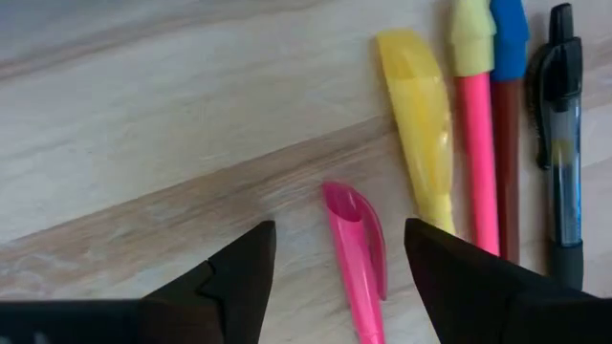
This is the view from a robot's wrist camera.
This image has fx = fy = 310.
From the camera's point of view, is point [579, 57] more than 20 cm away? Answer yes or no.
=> No.
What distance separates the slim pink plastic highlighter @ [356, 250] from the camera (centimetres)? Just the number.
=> 10.4
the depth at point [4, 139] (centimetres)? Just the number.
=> 9.2
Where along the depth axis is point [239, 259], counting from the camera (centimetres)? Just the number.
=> 7.5
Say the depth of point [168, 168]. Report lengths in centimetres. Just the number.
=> 10.1
